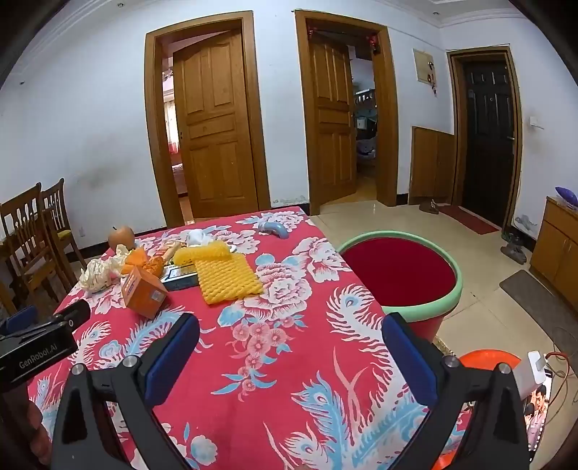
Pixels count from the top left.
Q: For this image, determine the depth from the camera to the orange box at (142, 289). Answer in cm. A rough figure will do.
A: 22 cm.
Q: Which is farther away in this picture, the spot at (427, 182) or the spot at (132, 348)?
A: The spot at (427, 182).
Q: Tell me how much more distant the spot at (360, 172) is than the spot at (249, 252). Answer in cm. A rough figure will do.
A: 315 cm.
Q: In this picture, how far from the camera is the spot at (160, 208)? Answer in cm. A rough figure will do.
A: 173 cm.
